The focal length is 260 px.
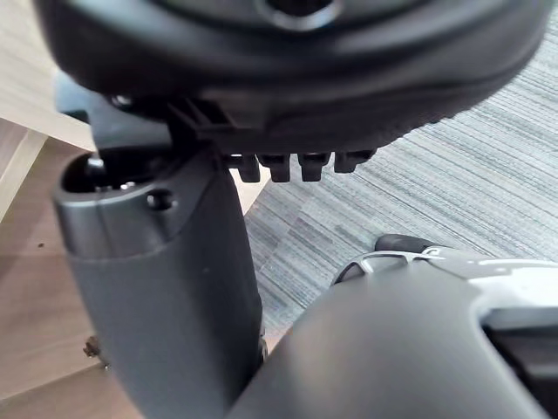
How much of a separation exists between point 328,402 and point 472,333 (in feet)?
0.126

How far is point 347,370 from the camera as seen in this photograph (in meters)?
0.065

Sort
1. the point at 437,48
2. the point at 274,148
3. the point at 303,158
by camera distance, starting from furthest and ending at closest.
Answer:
the point at 303,158 → the point at 274,148 → the point at 437,48

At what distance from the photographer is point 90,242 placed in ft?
0.154

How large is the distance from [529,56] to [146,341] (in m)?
0.094

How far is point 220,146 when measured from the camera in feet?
0.224

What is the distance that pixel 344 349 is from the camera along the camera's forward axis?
0.070 m

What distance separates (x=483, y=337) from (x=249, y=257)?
62mm

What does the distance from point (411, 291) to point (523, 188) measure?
58.0 cm

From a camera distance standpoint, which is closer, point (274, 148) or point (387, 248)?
point (274, 148)

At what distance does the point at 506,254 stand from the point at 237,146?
603 mm

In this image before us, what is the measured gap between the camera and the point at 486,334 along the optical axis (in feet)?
0.208

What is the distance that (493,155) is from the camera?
20.25 inches

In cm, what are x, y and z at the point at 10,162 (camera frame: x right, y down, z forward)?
(-25.5, -4.5, 23.9)

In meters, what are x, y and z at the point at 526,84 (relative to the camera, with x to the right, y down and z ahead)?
(0.481, -0.254, 0.515)

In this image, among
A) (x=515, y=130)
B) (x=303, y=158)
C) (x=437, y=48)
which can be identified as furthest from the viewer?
(x=515, y=130)

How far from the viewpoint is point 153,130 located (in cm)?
5.1

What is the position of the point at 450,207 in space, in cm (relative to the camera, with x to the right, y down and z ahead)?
(33.0, -0.9, 52.4)

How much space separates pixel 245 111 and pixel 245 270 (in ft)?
0.128

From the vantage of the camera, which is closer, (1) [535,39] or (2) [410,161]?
(1) [535,39]

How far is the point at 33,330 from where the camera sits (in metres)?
0.473

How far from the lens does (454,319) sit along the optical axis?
0.226 feet

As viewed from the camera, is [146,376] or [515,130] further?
[515,130]
